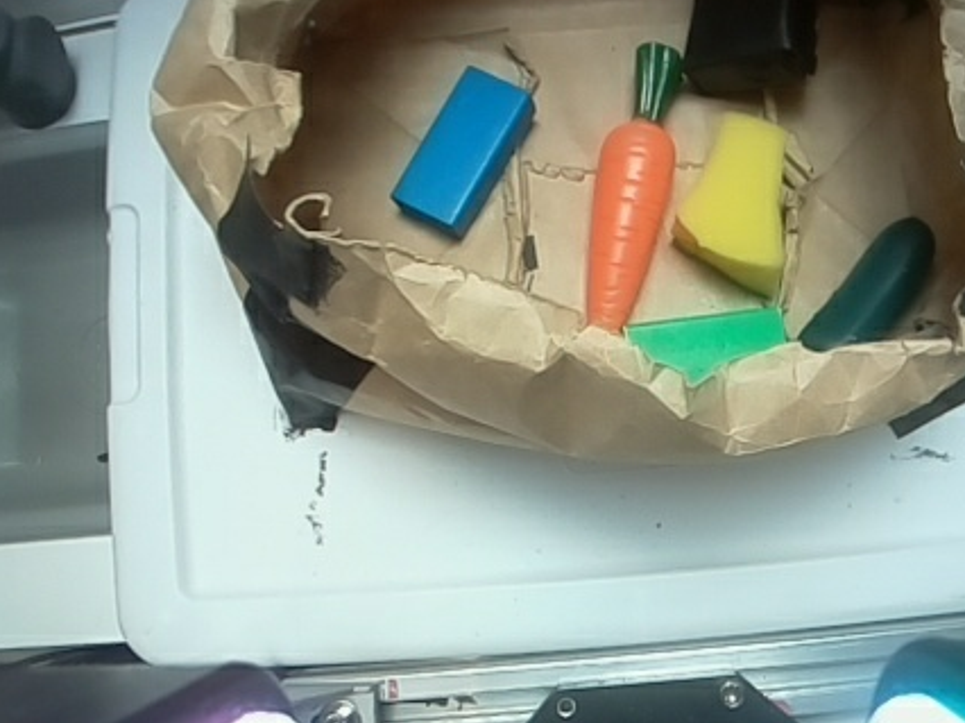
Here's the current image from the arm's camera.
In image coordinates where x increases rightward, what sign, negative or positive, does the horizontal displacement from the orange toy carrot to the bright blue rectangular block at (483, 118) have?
Negative
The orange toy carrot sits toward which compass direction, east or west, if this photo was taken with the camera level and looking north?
East
